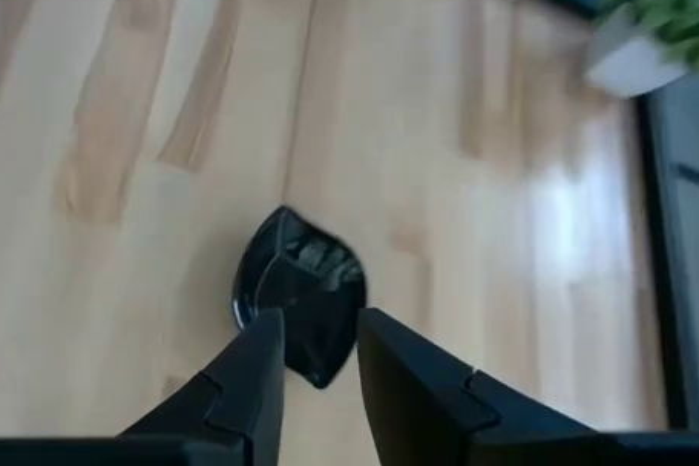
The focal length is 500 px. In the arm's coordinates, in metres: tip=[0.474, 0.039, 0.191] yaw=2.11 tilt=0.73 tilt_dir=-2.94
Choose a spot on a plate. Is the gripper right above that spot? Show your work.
Plate: pixel (299, 290)
Going straight down, the gripper lands at: (205, 383)
Gap right in the picture ~ 0.045 m
Gap up in the picture ~ 0.049 m
Picture right, in the arm's axes = (cos(yaw), sin(yaw)) = (cos(2.11), sin(2.11)) = (-0.513, 0.858)
Picture up, in the arm's axes = (-sin(yaw), cos(yaw)) = (-0.858, -0.513)
Move = gap right * picture right + gap up * picture up = 0.045 * (-0.513, 0.858) + 0.049 * (-0.858, -0.513) = (-0.065, 0.013) m
New position = tip + move = (0.474, 0.039) + (-0.065, 0.013) = (0.409, 0.052) m
Length of the move = sqrt((-0.065)**2 + 0.013**2) = 0.066 m
Lined up (within 0.02 m)? 0.066 >= 0.02, so no
